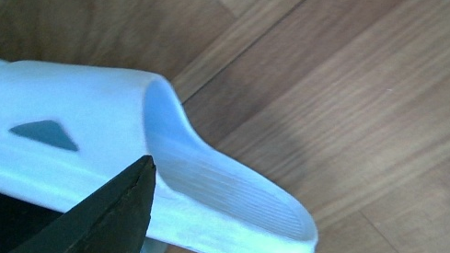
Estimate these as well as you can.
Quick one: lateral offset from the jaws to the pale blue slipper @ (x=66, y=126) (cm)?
10.6 cm to the left.
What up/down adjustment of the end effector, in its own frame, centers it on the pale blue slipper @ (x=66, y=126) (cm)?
3.0 cm down.
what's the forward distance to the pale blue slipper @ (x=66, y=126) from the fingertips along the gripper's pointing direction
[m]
Roughly 0.061 m.
